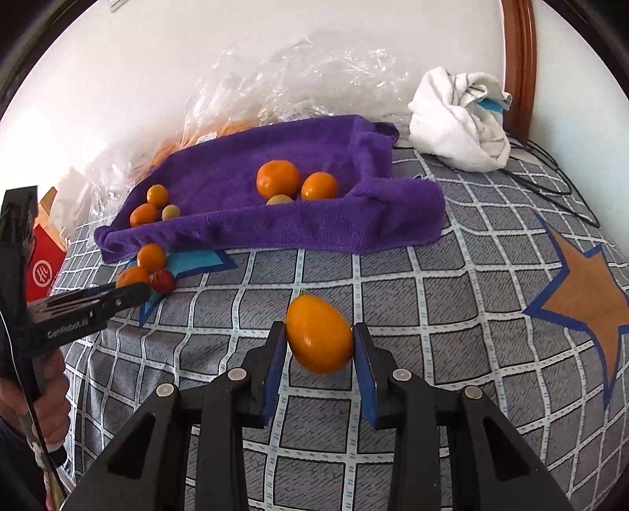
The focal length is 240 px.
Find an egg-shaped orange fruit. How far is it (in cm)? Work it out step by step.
Pixel: (319, 334)
Opposite edges: (289, 345), (346, 321)
Span in the image = √((346 - 289)² + (345 - 321)²) = 62 px
Physical span ≈ 2.9 cm
Distance = focal length × physical span / span in the image = 240 × 2.9 / 62 = 11.2 cm
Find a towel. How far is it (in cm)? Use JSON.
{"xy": [299, 228], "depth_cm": 18.3}
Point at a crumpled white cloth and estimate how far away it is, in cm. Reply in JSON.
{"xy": [460, 118], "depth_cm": 19.1}
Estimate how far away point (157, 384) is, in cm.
13.7
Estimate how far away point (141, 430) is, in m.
0.05
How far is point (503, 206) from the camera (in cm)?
18.5
